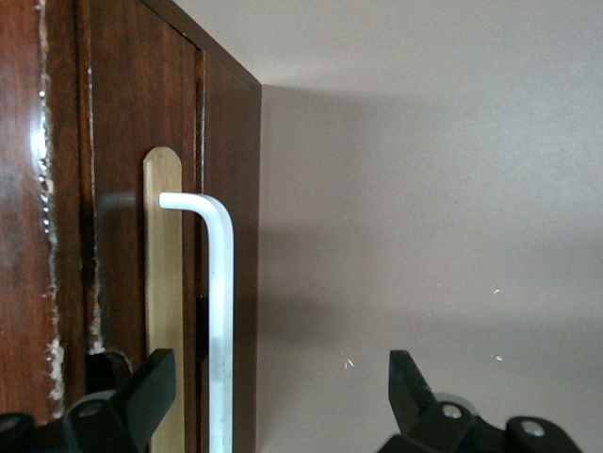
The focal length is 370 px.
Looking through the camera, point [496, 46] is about 27 cm away.
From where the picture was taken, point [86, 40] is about 12 cm away.
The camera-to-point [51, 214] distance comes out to 12 cm.
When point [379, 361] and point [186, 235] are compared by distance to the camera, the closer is point [186, 235].
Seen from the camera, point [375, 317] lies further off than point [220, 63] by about 8 cm.
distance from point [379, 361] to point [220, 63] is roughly 26 cm
